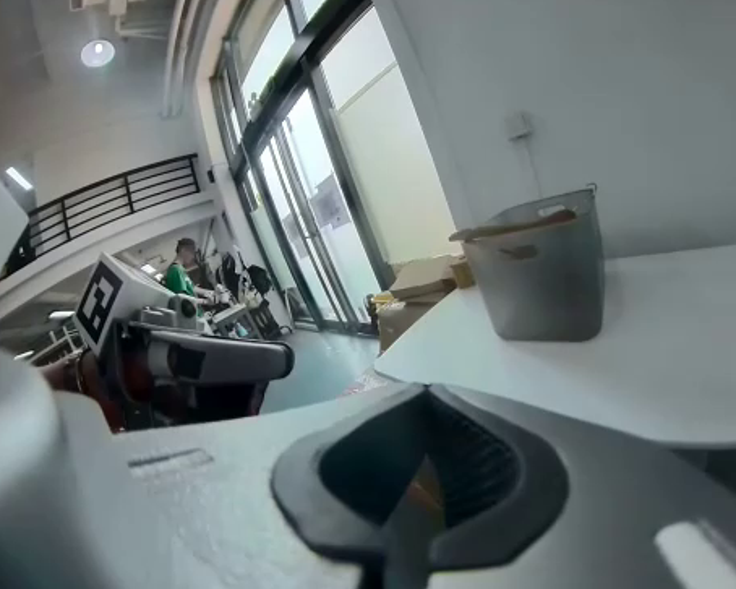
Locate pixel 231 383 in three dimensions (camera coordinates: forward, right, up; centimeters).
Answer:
(16.8, -9.8, -6.4)

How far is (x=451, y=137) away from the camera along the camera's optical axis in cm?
81.6

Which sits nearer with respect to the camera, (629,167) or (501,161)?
(629,167)

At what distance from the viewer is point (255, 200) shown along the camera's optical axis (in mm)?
3329

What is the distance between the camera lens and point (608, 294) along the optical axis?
1.304ft

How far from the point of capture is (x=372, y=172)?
5.354ft

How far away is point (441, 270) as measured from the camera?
37.94 inches

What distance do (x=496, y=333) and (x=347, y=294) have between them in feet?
7.024

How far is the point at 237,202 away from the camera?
359.8 cm

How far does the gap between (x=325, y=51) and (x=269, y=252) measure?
2755 mm

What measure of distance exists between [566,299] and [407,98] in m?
1.440

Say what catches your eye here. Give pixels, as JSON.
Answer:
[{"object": "hanger", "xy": [517, 224]}]

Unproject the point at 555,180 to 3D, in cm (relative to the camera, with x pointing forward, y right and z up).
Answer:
(61.8, 62.7, 38.4)

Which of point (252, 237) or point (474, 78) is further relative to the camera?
point (252, 237)

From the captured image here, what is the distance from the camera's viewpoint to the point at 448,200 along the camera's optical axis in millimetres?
942

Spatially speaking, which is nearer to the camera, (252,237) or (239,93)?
(239,93)

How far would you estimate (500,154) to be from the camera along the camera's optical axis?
2.348 feet

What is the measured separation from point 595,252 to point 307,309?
3.416m
